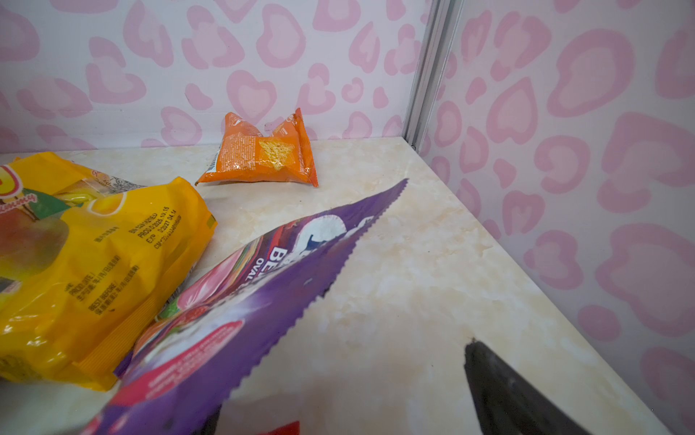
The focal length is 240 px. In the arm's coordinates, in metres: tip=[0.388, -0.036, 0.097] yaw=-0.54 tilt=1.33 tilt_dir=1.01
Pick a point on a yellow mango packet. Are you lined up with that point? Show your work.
Yellow mango packet: at (100, 249)
Where the gripper would land, going straight down: (334, 420)
Gap right in the image ≈ -0.142 m
Gap up in the image ≈ 0.060 m
Image right, in the arm's axes = (cos(yaw), sin(yaw)) = (cos(-0.54), sin(-0.54)) = (0.858, -0.514)
Image up, in the arm's axes = (-sin(yaw), cos(yaw)) = (0.514, 0.858)
Move = gap right × image right + gap up × image up = -0.142 × (0.858, -0.514) + 0.060 × (0.514, 0.858) = (-0.091, 0.124) m
Target = tip + move = (0.388, -0.036) + (-0.091, 0.124) = (0.297, 0.088) m
Distance to move = √((-0.091)² + 0.124²) = 0.154 m
Lined up (within 0.02 m)? 0.154 ≥ 0.02, so no
